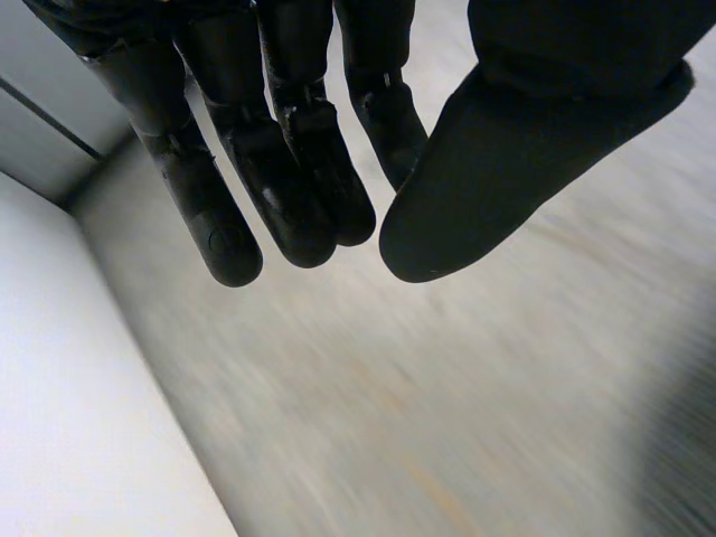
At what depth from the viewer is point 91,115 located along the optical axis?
43.93 inches

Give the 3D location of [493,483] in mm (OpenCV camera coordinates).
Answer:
(144, 226, 466)

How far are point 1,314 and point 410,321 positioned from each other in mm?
563

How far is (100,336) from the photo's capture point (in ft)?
2.441

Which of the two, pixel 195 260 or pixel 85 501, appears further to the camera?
pixel 195 260

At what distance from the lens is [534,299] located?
546 mm

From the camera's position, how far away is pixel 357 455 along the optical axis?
21.33 inches

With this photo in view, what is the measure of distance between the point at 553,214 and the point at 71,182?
1176 mm

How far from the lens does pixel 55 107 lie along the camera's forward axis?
41.33 inches

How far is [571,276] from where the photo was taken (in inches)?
21.26

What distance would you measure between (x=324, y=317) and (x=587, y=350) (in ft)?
1.167

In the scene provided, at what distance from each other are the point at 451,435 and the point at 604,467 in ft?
0.513

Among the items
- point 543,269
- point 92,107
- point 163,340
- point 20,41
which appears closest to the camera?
point 543,269

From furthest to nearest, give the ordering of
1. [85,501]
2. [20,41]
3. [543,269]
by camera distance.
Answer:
[20,41]
[543,269]
[85,501]

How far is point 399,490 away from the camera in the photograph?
1.648 feet

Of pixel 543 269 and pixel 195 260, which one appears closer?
pixel 543 269

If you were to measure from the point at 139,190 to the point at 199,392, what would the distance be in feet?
2.060

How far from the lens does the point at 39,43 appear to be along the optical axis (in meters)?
0.974

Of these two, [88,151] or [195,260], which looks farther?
[88,151]

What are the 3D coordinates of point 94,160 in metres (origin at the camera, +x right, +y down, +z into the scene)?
(-0.709, -0.300, 1.167)

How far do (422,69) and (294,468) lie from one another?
2.415 ft

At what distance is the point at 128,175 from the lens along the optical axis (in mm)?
1149

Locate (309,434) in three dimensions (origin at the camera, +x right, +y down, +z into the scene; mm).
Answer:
(-66, 216, 581)
